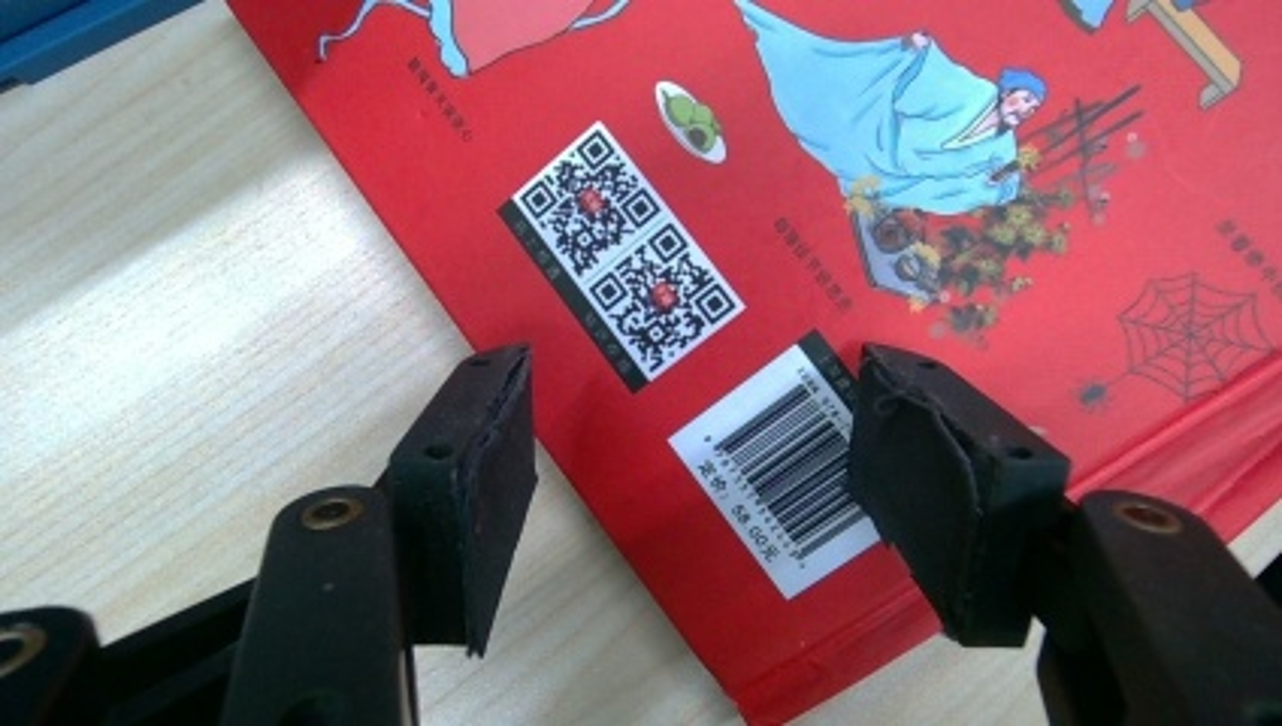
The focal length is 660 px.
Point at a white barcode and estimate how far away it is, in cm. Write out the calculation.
Pixel: (787, 455)
Endpoints: (733, 390), (854, 553)
Size in pixels = sqrt((854 - 733)^2 + (553 - 390)^2) = 203 px
True size: about 3.0 cm
Depth = focal length * true size / size in pixels = 660 * 3.0 / 203 = 9.8 cm
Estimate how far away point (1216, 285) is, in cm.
9.0
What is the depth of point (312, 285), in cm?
13.0
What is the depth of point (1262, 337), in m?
0.090
